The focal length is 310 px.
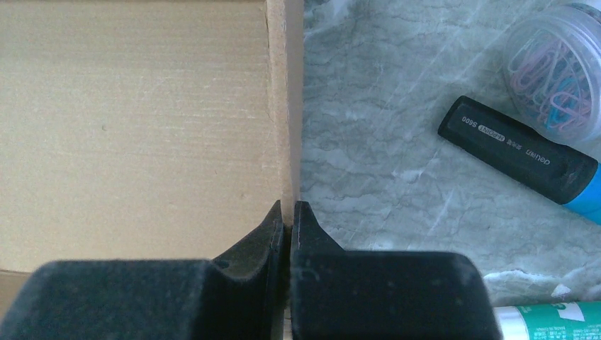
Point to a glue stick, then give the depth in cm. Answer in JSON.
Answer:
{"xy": [549, 319], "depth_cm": 16.3}

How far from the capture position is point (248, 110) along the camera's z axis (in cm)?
17.0

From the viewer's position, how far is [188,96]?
6.78 inches

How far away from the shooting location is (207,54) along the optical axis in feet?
0.545

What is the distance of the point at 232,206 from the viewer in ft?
0.605

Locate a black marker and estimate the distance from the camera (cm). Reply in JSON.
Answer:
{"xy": [517, 149], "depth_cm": 15.5}

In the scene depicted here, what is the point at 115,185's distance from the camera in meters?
0.192

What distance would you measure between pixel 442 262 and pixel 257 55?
0.504 ft

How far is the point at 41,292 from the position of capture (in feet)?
0.102

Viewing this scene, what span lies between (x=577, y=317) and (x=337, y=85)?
179mm

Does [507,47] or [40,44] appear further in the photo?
[40,44]

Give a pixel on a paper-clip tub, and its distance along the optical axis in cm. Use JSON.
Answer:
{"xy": [556, 67], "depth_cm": 12.6}

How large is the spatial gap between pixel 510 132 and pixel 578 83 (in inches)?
1.62

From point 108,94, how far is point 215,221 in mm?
97

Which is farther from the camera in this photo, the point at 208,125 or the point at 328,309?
the point at 208,125

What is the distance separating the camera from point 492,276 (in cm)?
18.0

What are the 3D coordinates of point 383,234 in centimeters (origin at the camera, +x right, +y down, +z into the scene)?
(4.7, 4.0, 18.7)

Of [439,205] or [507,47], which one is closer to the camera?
[507,47]

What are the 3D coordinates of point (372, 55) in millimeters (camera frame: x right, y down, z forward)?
(38, -64, 174)

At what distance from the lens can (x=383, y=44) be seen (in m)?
0.172
